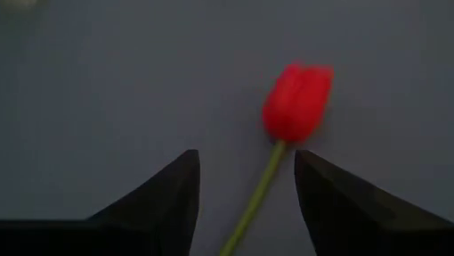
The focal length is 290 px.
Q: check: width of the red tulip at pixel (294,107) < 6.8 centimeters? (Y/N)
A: Y
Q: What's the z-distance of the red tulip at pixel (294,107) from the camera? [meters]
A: About 0.150 meters
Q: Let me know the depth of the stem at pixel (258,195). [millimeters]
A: About 151 millimeters
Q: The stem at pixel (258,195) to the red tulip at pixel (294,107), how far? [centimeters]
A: About 4.9 centimeters
